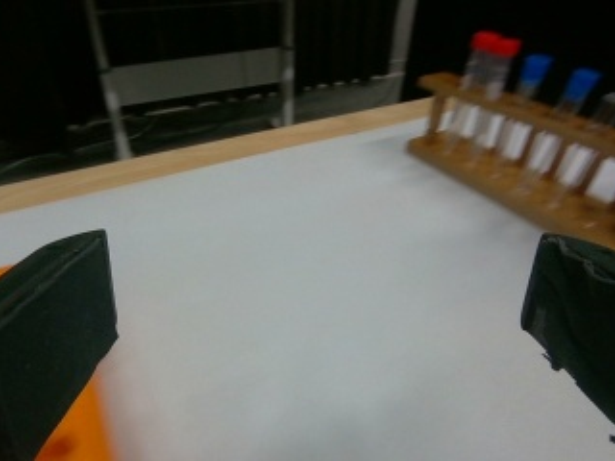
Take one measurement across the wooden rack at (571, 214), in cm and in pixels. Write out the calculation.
Physical span: about 8.2 cm
Edges: (528, 217), (560, 122)
Span in the image = sqrt((560 - 528)^2 + (217 - 122)^2) = 100 px
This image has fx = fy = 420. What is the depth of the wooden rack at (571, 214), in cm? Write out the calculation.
Depth = focal length * physical span / span in the image = 420 * 8.2 / 100 = 34.4 cm
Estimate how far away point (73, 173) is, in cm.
47.4
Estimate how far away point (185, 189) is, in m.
0.41
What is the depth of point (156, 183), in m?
0.42
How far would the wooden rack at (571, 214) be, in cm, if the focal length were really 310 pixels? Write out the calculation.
Depth = focal length * physical span / span in the image = 310 * 8.2 / 100 = 25.4 cm
